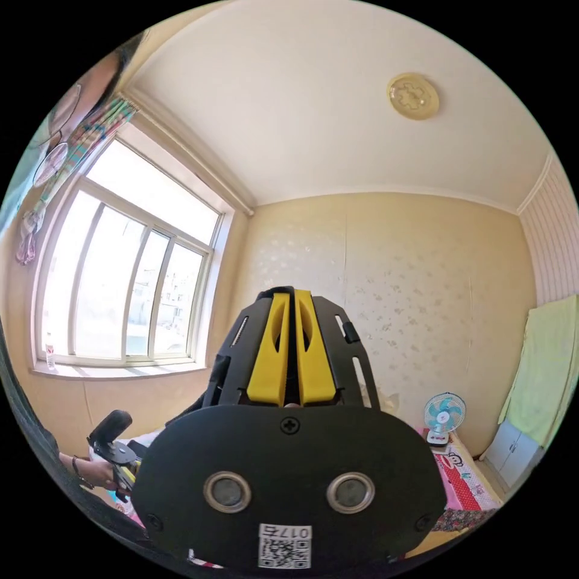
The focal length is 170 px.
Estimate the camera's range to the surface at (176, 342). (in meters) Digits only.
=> 1.54
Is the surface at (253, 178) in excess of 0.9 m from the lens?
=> Yep.
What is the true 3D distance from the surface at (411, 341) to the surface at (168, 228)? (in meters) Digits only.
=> 2.42
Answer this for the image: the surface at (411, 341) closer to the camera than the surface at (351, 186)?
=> Yep.
